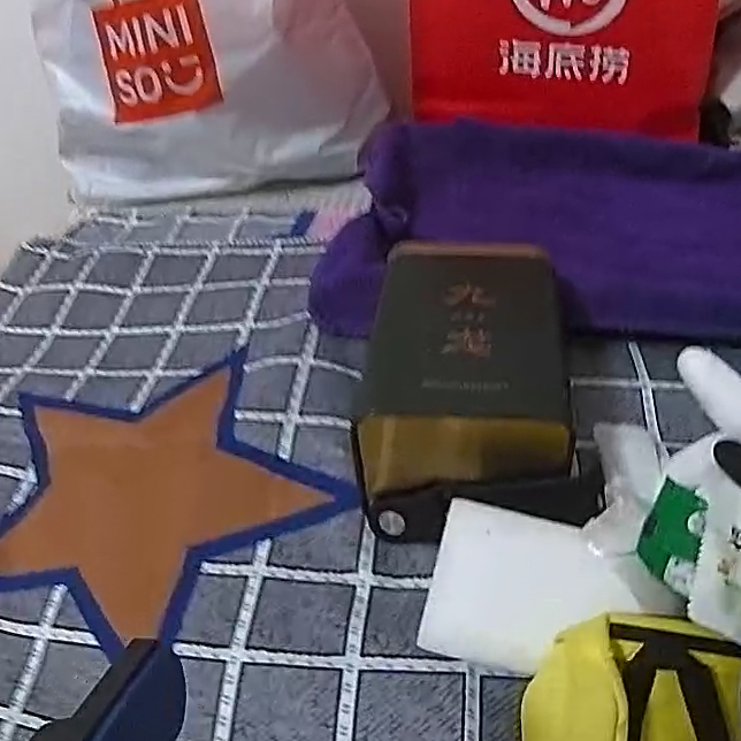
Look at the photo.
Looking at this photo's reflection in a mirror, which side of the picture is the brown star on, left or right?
right
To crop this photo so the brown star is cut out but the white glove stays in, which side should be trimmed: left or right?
left
